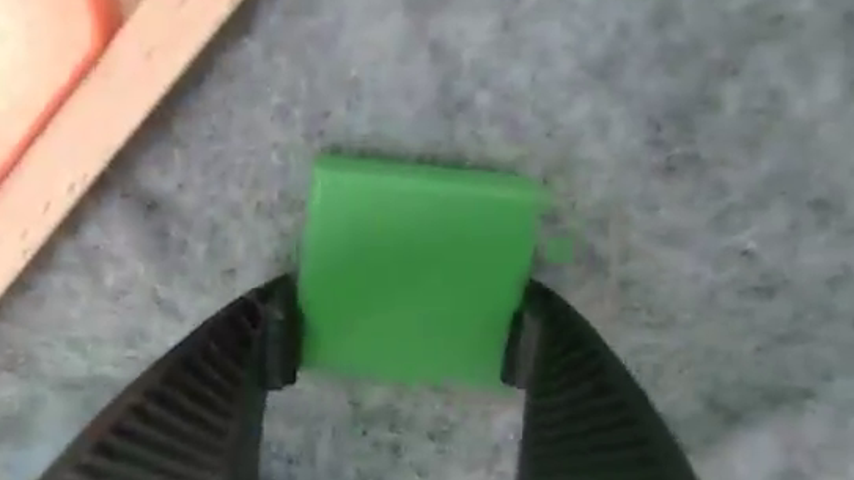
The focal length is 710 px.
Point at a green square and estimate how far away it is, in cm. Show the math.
Location: (419, 251)
Edge pixels: (301, 259), (523, 287)
Span in the image = sqrt((523 - 301)^2 + (287 - 259)^2) = 224 px
Actual span ≈ 3.4 cm
Distance = focal length * actual span / span in the image = 710 * 3.4 / 224 = 10.8 cm
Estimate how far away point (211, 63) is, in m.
0.106
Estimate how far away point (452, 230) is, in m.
0.104
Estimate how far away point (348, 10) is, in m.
0.104
